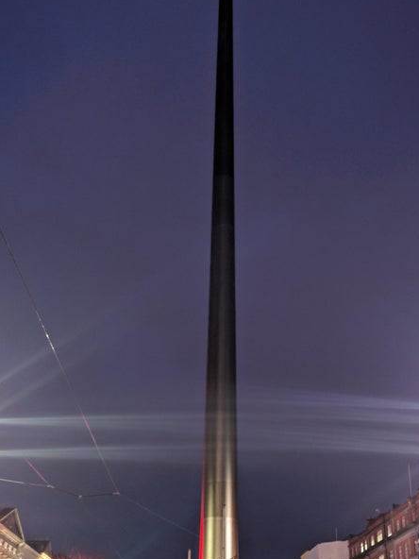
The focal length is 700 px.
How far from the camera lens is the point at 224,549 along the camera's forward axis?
55.5 m

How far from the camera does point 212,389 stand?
60.9 meters

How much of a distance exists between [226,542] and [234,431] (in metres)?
9.25

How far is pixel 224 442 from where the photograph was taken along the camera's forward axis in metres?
59.1

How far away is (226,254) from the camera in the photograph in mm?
65574

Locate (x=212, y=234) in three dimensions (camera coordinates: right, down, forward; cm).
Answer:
(34, -430, 6797)

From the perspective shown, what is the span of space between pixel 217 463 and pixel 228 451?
4.53 feet

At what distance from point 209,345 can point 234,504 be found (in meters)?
14.1

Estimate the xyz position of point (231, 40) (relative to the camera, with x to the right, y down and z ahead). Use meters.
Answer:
(2.46, -26.04, 77.67)

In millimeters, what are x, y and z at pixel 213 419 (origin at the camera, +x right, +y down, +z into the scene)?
(373, 12115, 59659)

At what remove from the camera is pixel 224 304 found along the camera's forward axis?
2499 inches

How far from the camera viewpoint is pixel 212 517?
57.0 metres

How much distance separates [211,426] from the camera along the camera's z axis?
59694 mm

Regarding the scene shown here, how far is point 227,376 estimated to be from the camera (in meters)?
61.0

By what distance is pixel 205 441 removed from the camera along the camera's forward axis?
59.9 m
